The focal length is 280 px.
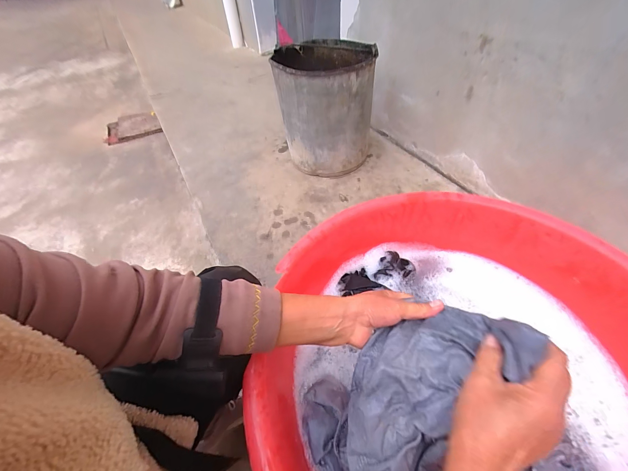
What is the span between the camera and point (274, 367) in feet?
1.62

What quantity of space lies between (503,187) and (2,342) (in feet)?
2.90

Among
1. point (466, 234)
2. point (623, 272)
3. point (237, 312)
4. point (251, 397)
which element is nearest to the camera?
point (237, 312)

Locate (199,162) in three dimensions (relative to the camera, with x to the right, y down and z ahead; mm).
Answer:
(-419, -268, 1046)

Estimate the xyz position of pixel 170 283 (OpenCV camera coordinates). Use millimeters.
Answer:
(-145, 49, 287)

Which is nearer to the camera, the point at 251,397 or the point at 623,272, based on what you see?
the point at 251,397

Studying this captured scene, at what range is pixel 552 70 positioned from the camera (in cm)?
53.8

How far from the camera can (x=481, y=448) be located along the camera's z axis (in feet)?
0.71

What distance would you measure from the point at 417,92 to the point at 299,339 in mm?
819

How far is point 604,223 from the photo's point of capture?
56.6 cm

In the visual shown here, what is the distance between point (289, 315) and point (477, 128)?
0.71 meters

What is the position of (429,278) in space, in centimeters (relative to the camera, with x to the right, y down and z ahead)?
(23.1, 8.7, 57.1)

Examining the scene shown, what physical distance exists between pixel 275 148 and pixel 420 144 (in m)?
0.52

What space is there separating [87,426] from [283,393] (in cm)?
32.5

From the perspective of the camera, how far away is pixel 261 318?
0.30 m

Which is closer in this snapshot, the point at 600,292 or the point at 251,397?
the point at 251,397

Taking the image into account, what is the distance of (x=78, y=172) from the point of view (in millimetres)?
1470

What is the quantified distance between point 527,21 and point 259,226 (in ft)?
2.34

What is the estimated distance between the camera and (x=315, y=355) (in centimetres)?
48.0

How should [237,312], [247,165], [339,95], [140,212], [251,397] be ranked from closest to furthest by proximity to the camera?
[237,312] → [251,397] → [339,95] → [247,165] → [140,212]

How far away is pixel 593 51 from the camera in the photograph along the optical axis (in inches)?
18.74

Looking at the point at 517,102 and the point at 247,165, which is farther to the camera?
the point at 247,165

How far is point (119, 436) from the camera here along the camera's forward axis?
0.684 ft
